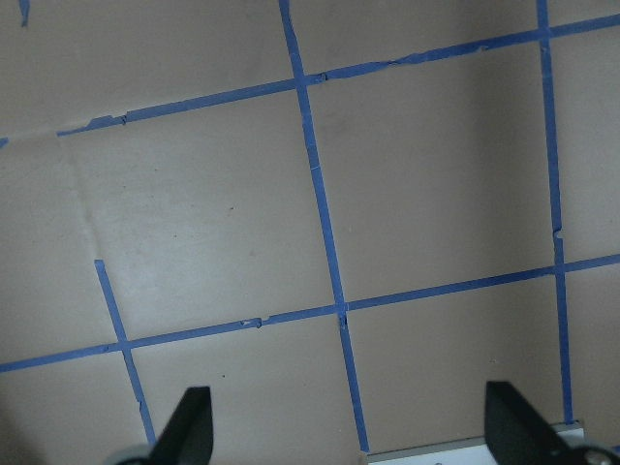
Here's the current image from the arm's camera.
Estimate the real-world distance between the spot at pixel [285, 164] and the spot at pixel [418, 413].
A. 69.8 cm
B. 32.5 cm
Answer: B
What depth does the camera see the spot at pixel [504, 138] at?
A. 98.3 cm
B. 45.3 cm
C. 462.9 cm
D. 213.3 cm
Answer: B
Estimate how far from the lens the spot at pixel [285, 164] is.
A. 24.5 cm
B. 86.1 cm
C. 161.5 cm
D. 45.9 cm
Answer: D
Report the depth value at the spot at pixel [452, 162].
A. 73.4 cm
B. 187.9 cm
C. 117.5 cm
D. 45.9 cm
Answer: D
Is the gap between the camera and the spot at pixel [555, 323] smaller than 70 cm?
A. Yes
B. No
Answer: A
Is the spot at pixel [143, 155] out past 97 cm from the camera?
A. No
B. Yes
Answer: A
